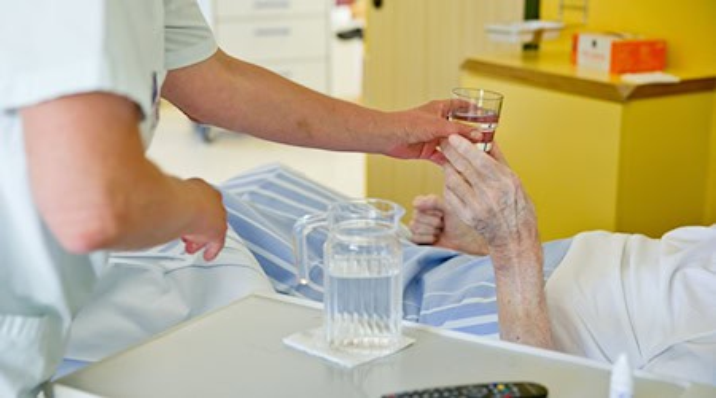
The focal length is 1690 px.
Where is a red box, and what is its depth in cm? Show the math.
Position in the image: (618, 53)
Edge pixels: (572, 50), (665, 56)
Apparent size = √((665 - 572)² + (56 - 50)²) = 93 px
Physical size ≈ 21.9 cm
Depth = focal length · physical size / apparent size = 1690 · 21.9 / 93 = 398.0 cm
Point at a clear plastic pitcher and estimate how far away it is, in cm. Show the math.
Position in the image: (358, 273)
Edge pixels: (350, 201), (368, 351)
Apparent size = √((368 - 350)² + (351 - 201)²) = 151 px
Physical size ≈ 20.8 cm
Depth = focal length · physical size / apparent size = 1690 · 20.8 / 151 = 232.8 cm
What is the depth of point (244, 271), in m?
2.91
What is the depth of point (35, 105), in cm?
200.8
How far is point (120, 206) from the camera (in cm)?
200.4
